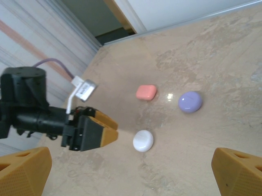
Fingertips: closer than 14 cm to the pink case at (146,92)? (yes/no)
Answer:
no
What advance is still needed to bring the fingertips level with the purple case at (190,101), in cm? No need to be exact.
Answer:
about 23 cm
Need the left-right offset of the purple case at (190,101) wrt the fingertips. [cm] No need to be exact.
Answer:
right by 12 cm
